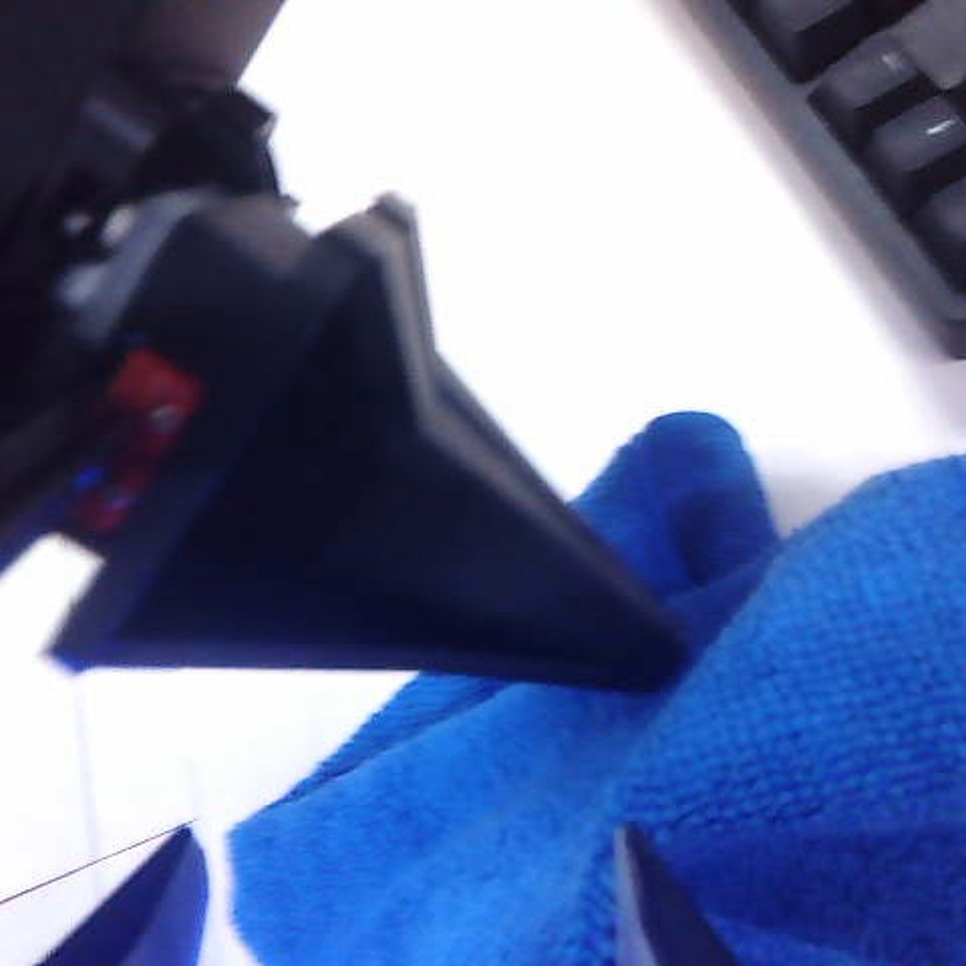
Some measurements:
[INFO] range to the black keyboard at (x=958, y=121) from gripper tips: 163 mm
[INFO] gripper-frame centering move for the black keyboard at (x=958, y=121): right 95 mm and up 48 mm
